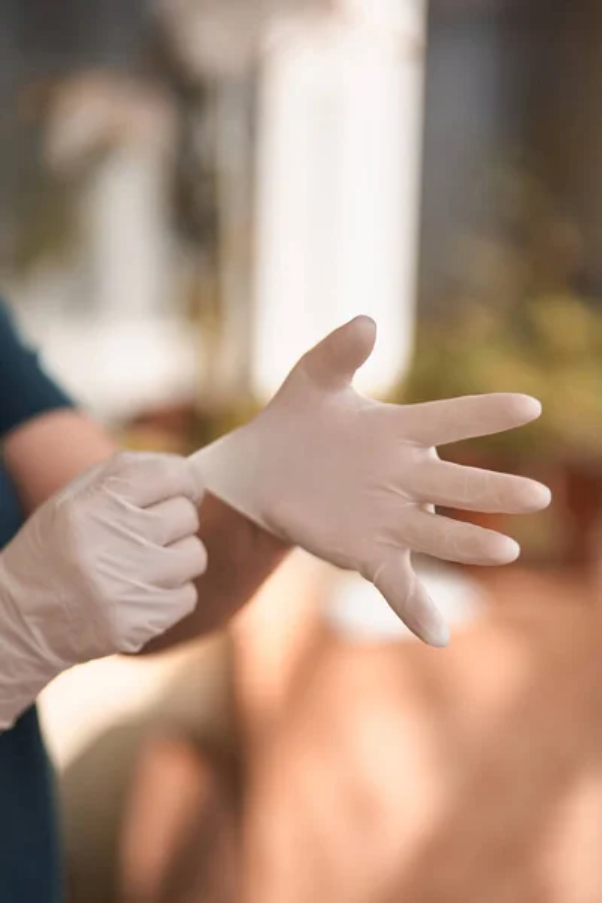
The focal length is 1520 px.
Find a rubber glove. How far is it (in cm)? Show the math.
Pixel: (370, 474)
Opposite edges: (238, 429), (542, 507)
Size in pixels = √((542 - 238)² + (507 - 429)²) = 314 px
Physical size ≈ 17.8 cm
Depth = focal length · physical size / size in pixels = 1520 · 17.8 / 314 = 86.2 cm
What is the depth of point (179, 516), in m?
0.857
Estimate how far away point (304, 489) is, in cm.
88.8
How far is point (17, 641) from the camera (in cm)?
85.5
